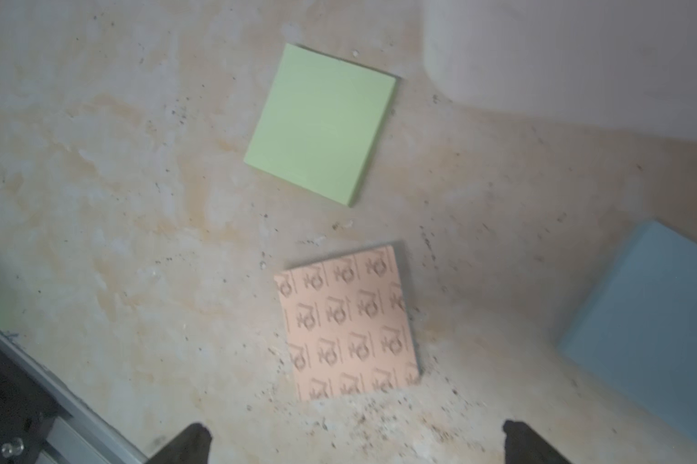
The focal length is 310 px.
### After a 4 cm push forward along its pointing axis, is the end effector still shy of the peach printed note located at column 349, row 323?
yep

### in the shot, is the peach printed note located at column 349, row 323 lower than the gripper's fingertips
Nope.

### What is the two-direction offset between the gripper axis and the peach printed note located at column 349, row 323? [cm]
Move the gripper 1.1 cm left and 3.3 cm down.

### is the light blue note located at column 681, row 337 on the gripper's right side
yep

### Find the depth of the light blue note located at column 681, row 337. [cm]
14.7 cm.

